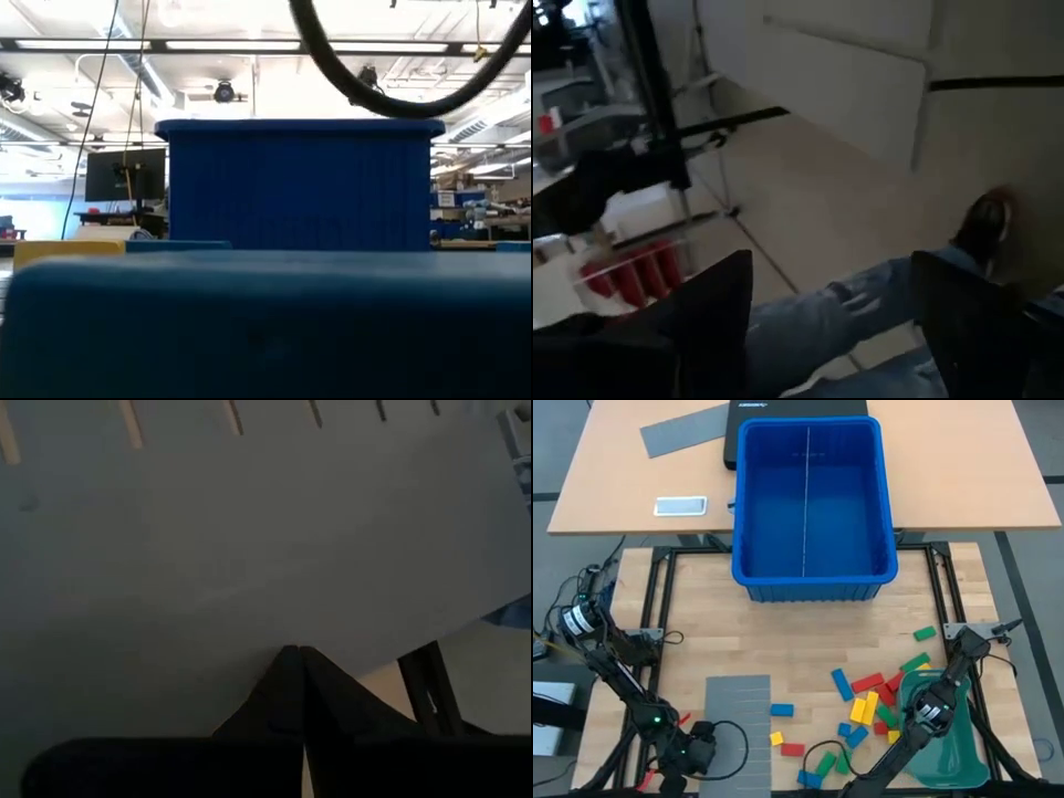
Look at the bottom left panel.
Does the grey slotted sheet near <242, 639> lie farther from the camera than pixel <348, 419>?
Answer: no
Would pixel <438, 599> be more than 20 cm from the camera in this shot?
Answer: no
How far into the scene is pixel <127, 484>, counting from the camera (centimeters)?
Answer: 11.5 cm
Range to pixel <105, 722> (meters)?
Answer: 0.103 m
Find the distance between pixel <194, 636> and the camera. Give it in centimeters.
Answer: 11.7 cm
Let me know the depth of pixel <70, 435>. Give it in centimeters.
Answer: 11.0 cm
